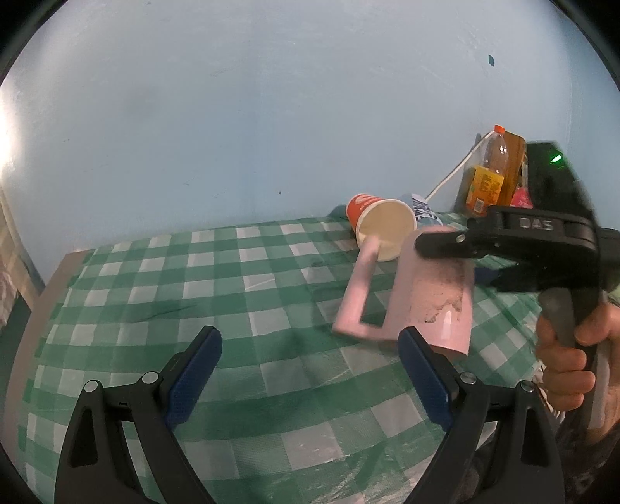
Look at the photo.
Please tell me the depth of the spot at [130, 273] as seen from the camera. Roughly is fine. Seen from the camera, the spot at [130, 273] lies at a depth of 0.25 metres.
Estimate how far from the lens the spot at [346, 184] is. Roughly is fine. The spot at [346, 184] lies at roughly 0.40 metres from the camera.
From the camera, how far is the spot at [316, 168]? Roughly is fine. The estimated depth of the spot at [316, 168] from the camera is 0.37 metres.
Distance, the spot at [391, 209] to the spot at [296, 88]? Roughly is fine. From the spot at [391, 209] to the spot at [296, 88] it is 0.22 metres.
What is the distance between the camera and the spot at [336, 77]? Roughly is fine. The range from the camera to the spot at [336, 77] is 0.29 metres.
